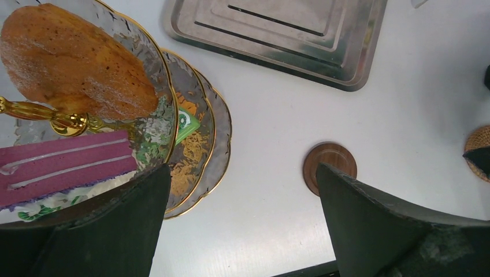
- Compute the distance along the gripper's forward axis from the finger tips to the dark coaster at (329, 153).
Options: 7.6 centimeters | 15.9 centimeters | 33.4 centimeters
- 15.9 centimeters
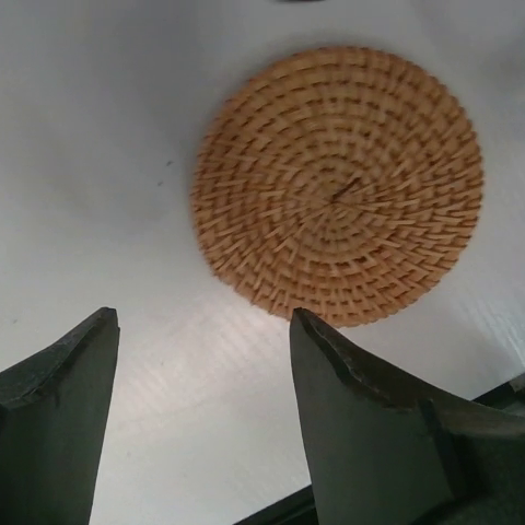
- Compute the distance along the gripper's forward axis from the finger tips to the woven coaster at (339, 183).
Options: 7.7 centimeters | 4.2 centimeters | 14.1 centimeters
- 4.2 centimeters
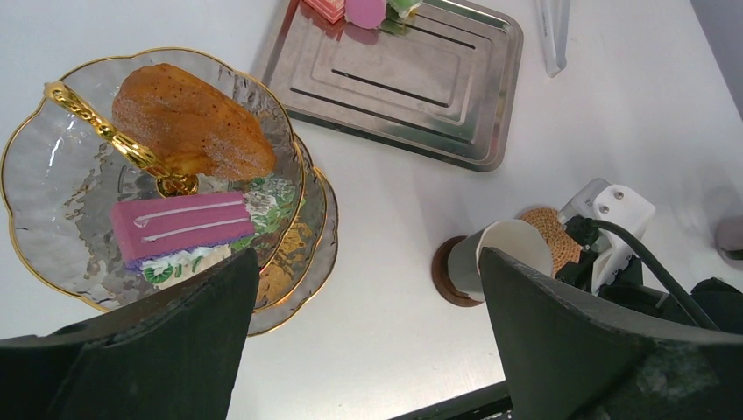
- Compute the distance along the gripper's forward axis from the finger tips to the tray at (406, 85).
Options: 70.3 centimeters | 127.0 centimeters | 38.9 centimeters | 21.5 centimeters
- 38.9 centimeters
